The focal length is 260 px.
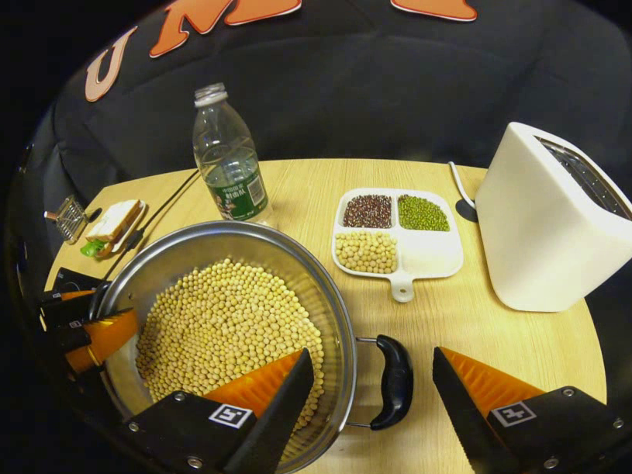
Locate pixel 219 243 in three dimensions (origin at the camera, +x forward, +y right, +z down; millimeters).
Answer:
(255, -101, 5)

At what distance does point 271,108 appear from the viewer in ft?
1.645

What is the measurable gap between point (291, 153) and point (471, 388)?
2.045 ft

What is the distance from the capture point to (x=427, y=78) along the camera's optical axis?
398 mm

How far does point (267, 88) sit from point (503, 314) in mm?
617

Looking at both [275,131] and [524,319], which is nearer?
[524,319]

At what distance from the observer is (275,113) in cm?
51.1

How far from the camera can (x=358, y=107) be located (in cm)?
48.4

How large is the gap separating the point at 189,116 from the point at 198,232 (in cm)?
43.3

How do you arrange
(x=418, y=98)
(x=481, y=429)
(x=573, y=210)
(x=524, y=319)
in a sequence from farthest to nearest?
1. (x=418, y=98)
2. (x=524, y=319)
3. (x=573, y=210)
4. (x=481, y=429)

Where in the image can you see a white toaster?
[556,226]

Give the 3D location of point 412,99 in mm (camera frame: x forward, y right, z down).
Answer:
(445, 184, -341)

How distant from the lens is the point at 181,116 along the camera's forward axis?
480 millimetres

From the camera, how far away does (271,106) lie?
0.496 metres

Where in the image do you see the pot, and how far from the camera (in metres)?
(222, 238), 0.249 metres

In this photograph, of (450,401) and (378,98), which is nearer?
(450,401)

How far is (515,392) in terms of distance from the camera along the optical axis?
6.2cm

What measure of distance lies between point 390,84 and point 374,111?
3.09 inches

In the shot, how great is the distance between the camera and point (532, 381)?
0.155m
